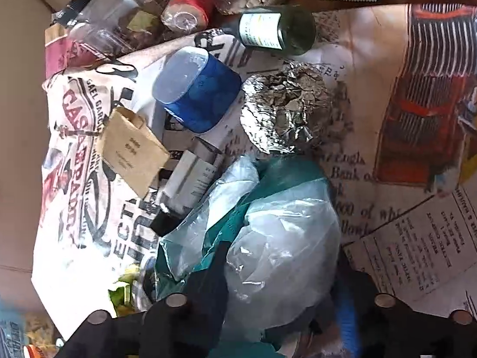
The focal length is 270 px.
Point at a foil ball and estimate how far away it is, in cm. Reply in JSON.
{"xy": [288, 105], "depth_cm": 13.9}
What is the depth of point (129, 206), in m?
0.238
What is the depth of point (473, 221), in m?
0.117
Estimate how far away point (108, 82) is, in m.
0.292
